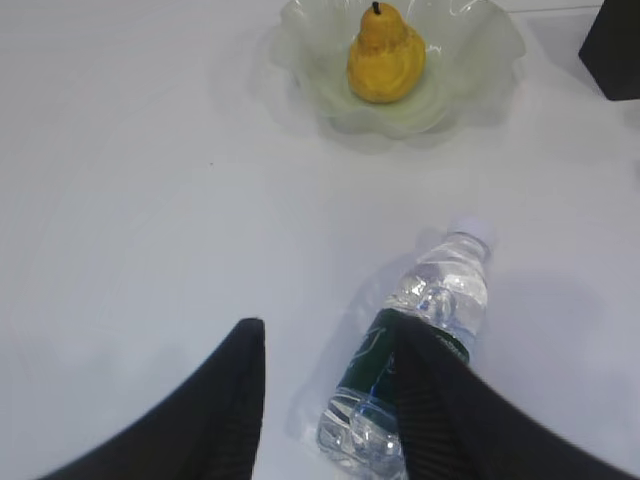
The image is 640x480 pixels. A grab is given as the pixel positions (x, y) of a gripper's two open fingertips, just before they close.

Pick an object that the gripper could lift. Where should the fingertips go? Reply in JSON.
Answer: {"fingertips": [[392, 114], [392, 151]]}

